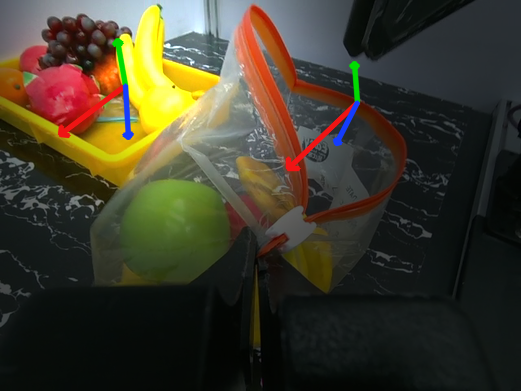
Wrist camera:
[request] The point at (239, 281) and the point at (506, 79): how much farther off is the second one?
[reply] around 515 millimetres
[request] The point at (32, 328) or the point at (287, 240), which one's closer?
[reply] the point at (32, 328)
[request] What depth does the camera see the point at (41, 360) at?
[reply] around 30 millimetres
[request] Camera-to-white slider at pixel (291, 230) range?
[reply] around 103 millimetres
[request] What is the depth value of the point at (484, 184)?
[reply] around 437 millimetres
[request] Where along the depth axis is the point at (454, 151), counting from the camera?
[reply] around 495 millimetres
